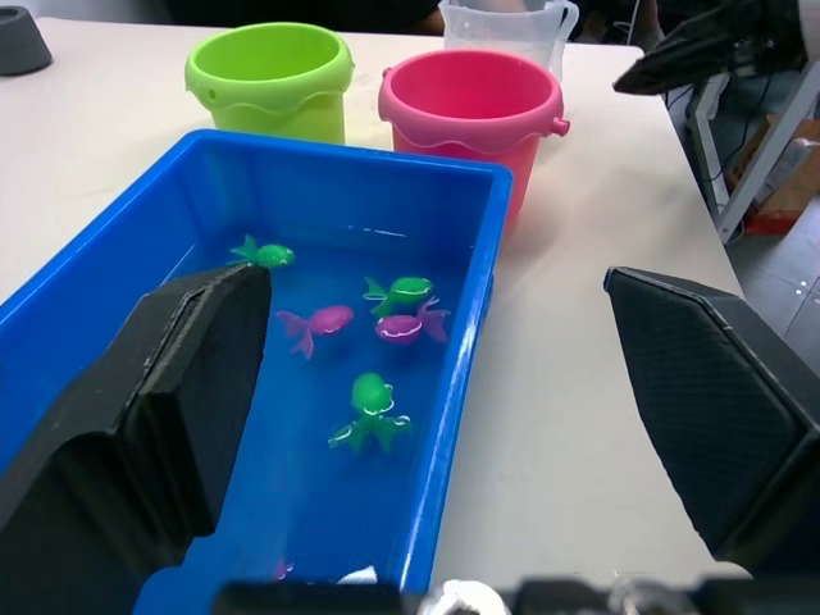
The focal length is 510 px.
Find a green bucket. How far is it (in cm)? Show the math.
Position in the image: (279, 89)
Edge pixels: (185, 67), (346, 86)
Apparent size = sqrt((346 - 185)^2 + (86 - 67)^2) = 162 px
Physical size: about 11.2 cm
Distance from the camera = focal length * physical size / apparent size = 510 * 11.2 / 162 = 35.3 cm
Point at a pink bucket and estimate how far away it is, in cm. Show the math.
Position in the image: (456, 103)
Edge pixels: (398, 64), (536, 151)
Apparent size = sqrt((536 - 398)^2 + (151 - 64)^2) = 163 px
Physical size: about 11.3 cm
Distance from the camera = focal length * physical size / apparent size = 510 * 11.3 / 163 = 35.4 cm
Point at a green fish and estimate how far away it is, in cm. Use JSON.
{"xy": [408, 291], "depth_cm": 28.3}
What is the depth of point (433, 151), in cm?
31.4
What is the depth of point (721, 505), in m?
0.067
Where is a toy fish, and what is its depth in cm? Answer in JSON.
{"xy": [328, 320], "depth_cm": 27.3}
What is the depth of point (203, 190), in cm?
31.8
